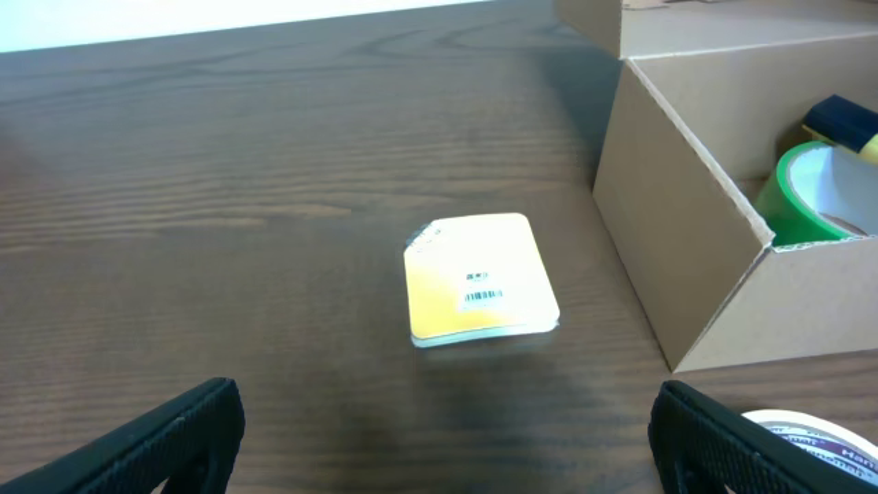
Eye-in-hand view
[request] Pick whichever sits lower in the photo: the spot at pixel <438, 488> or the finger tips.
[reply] The spot at pixel <438, 488>.
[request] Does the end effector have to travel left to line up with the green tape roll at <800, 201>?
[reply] Nope.
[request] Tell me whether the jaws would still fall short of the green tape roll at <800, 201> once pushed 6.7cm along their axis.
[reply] Yep.
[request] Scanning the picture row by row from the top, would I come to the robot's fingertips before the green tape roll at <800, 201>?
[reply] Nope.
